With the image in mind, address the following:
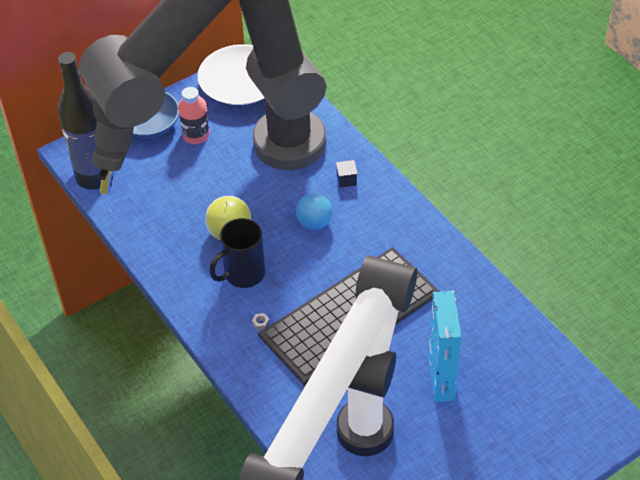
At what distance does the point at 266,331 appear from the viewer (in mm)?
2191

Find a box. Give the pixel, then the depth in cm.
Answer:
(444, 346), 198.8 cm

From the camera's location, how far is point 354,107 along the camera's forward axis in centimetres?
351.5

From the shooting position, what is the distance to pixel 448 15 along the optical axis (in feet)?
12.288

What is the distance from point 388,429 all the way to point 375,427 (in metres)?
0.028

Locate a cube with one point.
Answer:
(346, 174)

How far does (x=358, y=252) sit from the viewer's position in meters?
2.317

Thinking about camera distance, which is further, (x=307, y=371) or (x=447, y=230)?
(x=447, y=230)

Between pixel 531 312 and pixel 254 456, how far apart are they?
25.24 inches

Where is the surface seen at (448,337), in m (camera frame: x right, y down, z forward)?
(0.198, 0.150, 1.971)

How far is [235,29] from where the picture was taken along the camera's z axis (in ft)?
9.140

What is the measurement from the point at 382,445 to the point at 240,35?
44.33 inches

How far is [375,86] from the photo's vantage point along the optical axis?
3565 mm

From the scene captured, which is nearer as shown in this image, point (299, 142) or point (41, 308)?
point (299, 142)

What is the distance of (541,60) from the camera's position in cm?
361.4

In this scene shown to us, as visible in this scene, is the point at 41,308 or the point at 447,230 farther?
the point at 41,308

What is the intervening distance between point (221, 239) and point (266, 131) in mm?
339

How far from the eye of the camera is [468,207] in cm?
327.6

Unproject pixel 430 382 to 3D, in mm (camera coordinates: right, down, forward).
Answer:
(184, 238, 2137)
